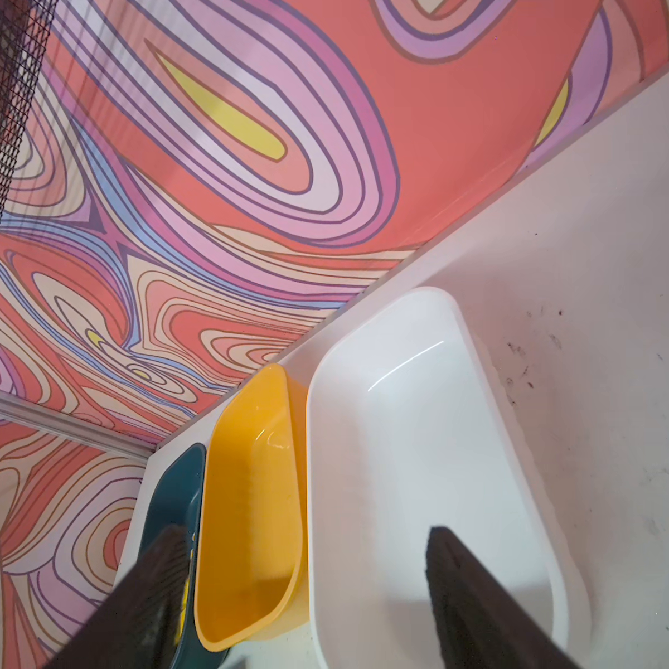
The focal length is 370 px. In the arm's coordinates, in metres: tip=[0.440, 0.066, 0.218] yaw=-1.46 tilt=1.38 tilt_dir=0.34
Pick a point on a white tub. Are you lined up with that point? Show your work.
White tub: at (396, 433)
Where the gripper would land if it went straight down: (590, 638)
Gap right in the picture ≈ -0.089 m
Gap up in the picture ≈ 0.151 m
Picture right, in the arm's axes = (cos(yaw), sin(yaw)) = (cos(-1.46), sin(-1.46)) = (0.111, -0.994)
Picture up, in the arm's axes = (-sin(yaw), cos(yaw)) = (0.994, 0.111)
Move = gap right * picture right + gap up * picture up = -0.089 * (0.111, -0.994) + 0.151 * (0.994, 0.111) = (0.140, 0.105) m
New position = tip + move = (0.440, 0.066) + (0.140, 0.105) = (0.580, 0.171) m
Length of the move = sqrt(0.140^2 + 0.105^2) = 0.175 m
Lined up (within 0.02 m)? 0.175 >= 0.02, so no
